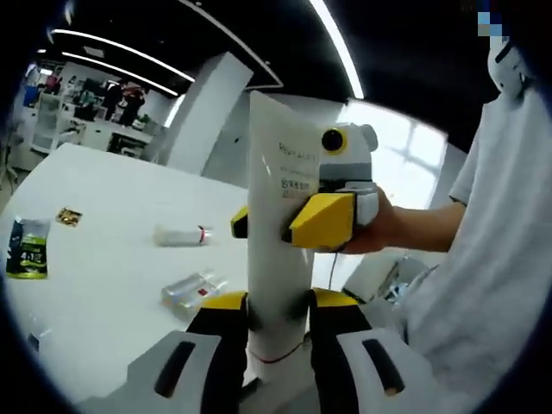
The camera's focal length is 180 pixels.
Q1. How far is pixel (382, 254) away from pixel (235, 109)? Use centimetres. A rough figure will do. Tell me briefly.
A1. They're about 386 centimeters apart.

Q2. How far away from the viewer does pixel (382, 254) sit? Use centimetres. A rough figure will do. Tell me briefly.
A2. Somewhere near 203 centimeters.

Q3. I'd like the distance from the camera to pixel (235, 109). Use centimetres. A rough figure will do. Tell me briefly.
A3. Pixel (235, 109) sits about 353 centimeters away.

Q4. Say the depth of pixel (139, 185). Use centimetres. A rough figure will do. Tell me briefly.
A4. About 54 centimeters from the camera.

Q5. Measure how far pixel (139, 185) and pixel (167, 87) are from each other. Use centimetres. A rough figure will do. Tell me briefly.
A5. I'd say 518 centimeters.

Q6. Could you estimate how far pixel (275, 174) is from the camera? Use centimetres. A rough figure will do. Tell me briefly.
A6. 8 centimeters or so.

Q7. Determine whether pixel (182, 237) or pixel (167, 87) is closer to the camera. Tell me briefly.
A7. Pixel (182, 237) is the nearer one.

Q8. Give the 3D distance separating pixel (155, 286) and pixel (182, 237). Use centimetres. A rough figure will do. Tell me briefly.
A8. It comes to 17 centimeters.

